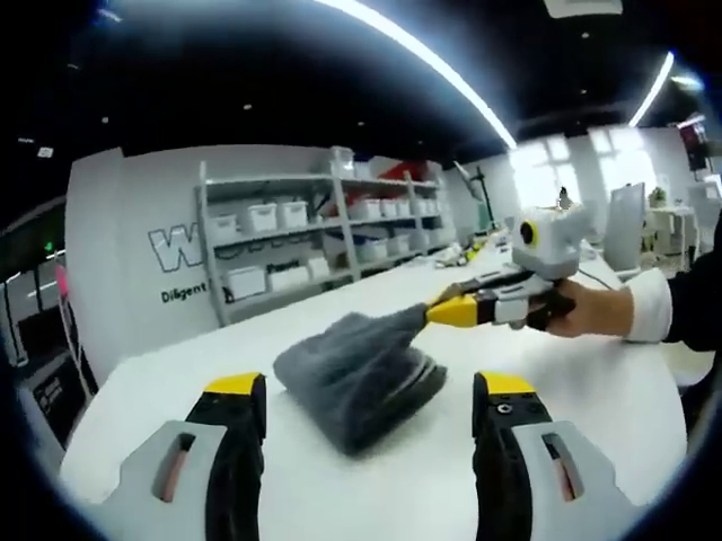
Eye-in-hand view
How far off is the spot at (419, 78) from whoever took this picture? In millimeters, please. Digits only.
2240

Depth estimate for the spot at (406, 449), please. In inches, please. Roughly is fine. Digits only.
7

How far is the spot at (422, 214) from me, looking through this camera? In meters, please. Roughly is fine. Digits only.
4.01

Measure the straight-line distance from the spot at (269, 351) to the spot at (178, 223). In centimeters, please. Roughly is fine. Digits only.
238

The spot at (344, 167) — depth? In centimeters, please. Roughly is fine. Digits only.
287

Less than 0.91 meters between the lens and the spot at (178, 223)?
no

